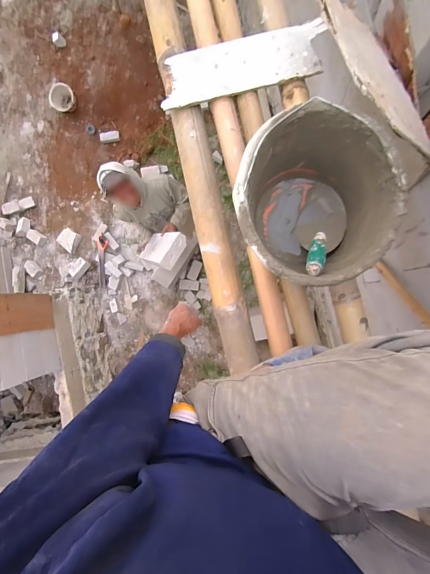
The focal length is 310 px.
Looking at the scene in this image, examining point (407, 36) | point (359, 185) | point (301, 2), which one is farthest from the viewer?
point (301, 2)

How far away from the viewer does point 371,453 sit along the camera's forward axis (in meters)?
0.275

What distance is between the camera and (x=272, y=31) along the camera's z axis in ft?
2.260

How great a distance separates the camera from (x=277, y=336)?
66.8 cm

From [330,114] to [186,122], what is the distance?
0.340m

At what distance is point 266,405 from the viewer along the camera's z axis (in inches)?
14.50

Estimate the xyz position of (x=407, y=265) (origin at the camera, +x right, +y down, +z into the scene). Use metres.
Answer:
(0.555, -0.062, 0.881)

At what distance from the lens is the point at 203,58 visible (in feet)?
2.282

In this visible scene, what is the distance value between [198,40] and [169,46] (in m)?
0.070

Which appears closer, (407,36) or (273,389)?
(273,389)

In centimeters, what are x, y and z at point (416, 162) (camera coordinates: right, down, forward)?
(45.1, -27.9, 68.6)

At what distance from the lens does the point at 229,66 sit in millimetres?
691

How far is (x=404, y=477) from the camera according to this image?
0.260 metres

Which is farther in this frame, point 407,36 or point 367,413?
point 407,36

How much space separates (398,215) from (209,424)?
0.421m

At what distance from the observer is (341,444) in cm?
29.3

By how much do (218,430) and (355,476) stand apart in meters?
0.189

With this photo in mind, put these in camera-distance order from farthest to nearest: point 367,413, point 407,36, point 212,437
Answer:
point 407,36
point 212,437
point 367,413

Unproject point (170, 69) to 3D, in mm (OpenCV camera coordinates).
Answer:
(-102, -500, 704)

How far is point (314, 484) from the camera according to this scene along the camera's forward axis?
0.335 metres

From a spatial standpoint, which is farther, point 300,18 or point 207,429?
point 300,18

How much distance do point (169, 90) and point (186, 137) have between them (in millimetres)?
118

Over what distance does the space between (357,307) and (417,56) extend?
1.752 feet
